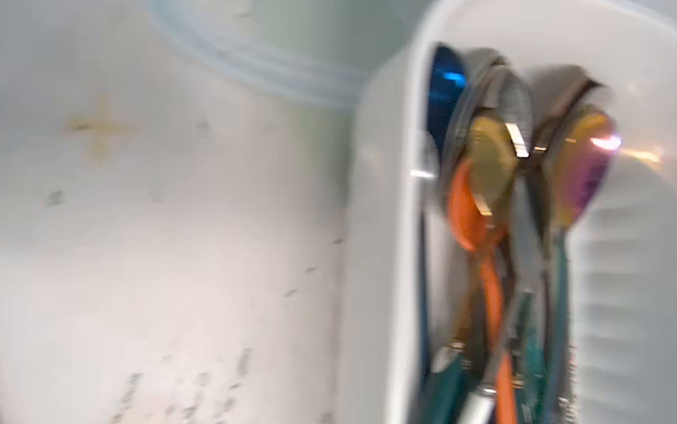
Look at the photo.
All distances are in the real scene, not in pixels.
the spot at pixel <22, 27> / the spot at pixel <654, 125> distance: 0.280 meters.
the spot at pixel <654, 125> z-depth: 0.252 meters.
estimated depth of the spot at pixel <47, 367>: 0.170 meters.
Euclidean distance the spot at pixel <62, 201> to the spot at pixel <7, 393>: 0.066 meters.
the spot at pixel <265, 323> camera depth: 0.205 meters.
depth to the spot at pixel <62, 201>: 0.173 meters.
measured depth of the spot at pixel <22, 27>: 0.168 meters.
